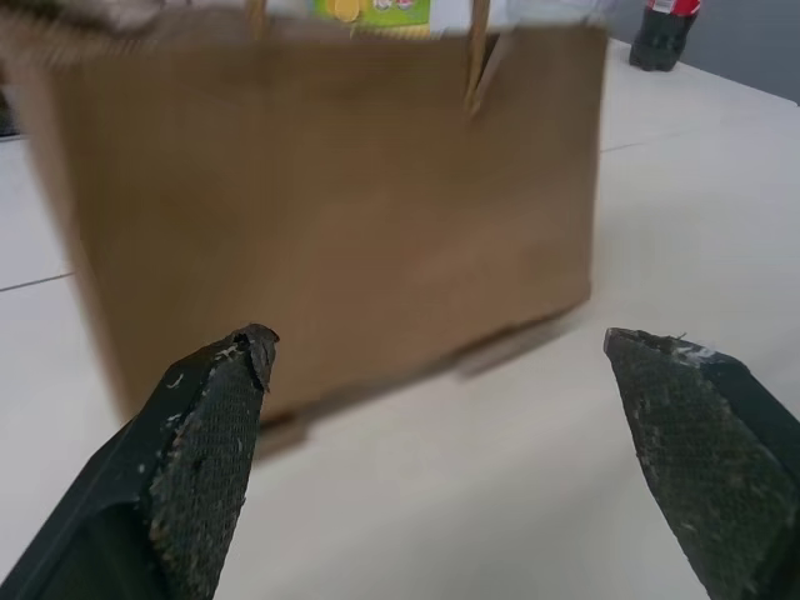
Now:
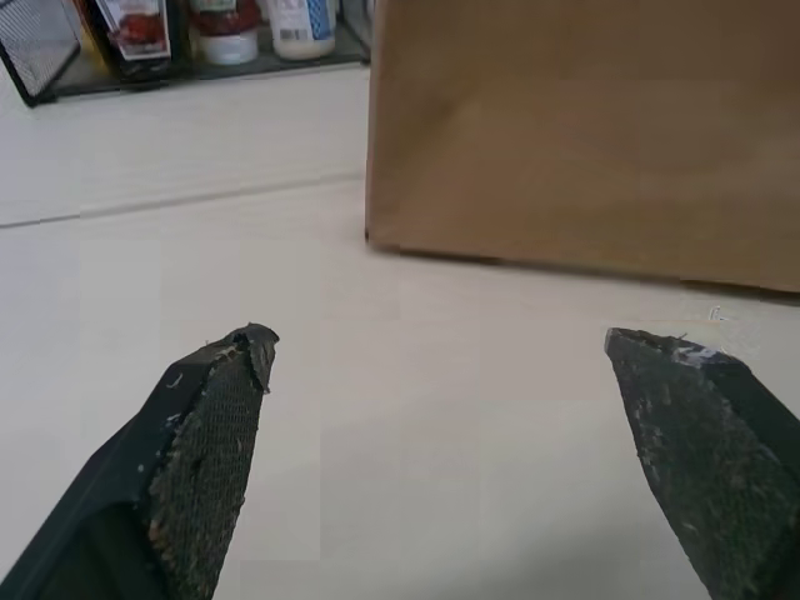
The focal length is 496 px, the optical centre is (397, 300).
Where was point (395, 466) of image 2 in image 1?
[239, 546]
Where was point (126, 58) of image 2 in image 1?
out of view
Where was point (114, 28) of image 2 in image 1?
out of view
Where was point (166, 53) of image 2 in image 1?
out of view
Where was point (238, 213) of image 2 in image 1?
[64, 299]
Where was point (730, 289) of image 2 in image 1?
[514, 328]
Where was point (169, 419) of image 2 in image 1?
on the gripper
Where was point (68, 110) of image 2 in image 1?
out of view
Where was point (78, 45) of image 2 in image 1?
out of view
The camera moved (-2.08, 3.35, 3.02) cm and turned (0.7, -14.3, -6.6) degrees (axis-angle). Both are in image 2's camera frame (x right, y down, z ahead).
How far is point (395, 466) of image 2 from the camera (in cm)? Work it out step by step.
Same point in image 1: (239, 546)
Lens distortion: small
Corrected for the turn = (239, 546) rotated by (-0.7, 14.3, 6.6) degrees = (341, 529)
Shift in y = 529 - 466 = 63 px
Pixels from centre = 529 - 300 = 229 px
Depth = (focal length · move down - pixels from centre · move ahead) / shift = (496 · 3.35 - 229 · 3.02) / 63 = (1661.6 - 691.58) / 63 = 970.02 / 63 = 15.4 cm
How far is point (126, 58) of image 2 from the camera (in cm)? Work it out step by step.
Same point in image 1: out of view, so can't triangulate
Depth by eye ≈ 39.5 cm
